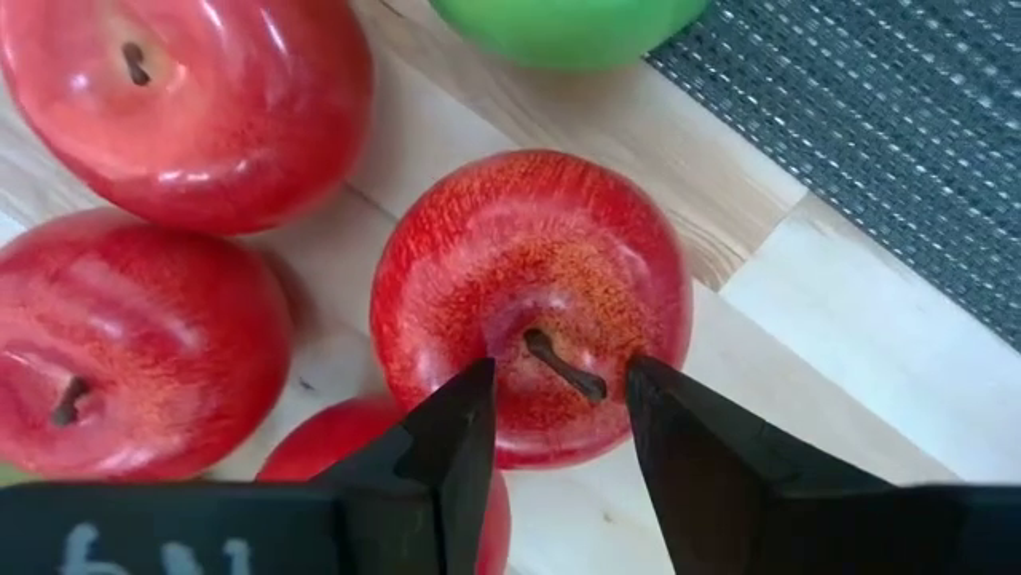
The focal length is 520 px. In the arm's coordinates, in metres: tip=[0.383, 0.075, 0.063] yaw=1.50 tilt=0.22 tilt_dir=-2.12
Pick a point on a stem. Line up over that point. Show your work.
Stem: at (586, 382)
Spot straight below the gripper: (567, 378)
Error right in the picture ≈ 0.004 m
Error up in the picture ≈ 0.000 m
Picture right, in the arm's axes = (cos(yaw), sin(yaw)) = (cos(1.50), sin(1.50)) = (0.071, 0.997)
Picture up, in the arm's axes = (-sin(yaw), cos(yaw)) = (-0.997, 0.071)
Move = error right × picture right + error up × picture up = 0.004 × (0.071, 0.997) + 0.000 × (-0.997, 0.071) = (0.000, 0.004) m
Goal = tip + move = (0.383, 0.075) + (0.000, 0.004) = (0.383, 0.079) m
Length of the move = √(0.000² + 0.004²) = 0.004 m
Lined up already (within 0.02 m)? 0.004 < 0.02, so yes
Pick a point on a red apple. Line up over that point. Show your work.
Red apple: at (193, 98)
Spot straight below the gripper: (567, 378)
Error right in the picture ≈ -0.081 m
Error up in the picture ≈ 0.057 m
Picture right, in the arm's axes = (cos(yaw), sin(yaw)) = (cos(1.50), sin(1.50)) = (0.071, 0.997)
Picture up, in the arm's axes = (-sin(yaw), cos(yaw)) = (-0.997, 0.071)
Move = error right × picture right + error up × picture up = -0.081 × (0.071, 0.997) + 0.057 × (-0.997, 0.071) = (-0.063, -0.077) m
Goal = tip + move = (0.383, 0.075) + (-0.063, -0.077) = (0.320, -0.002) m
Length of the move = √((-0.063)² + (-0.077)²) = 0.099 m
Lined up already (within 0.02 m)? 0.099 ≥ 0.02, so no
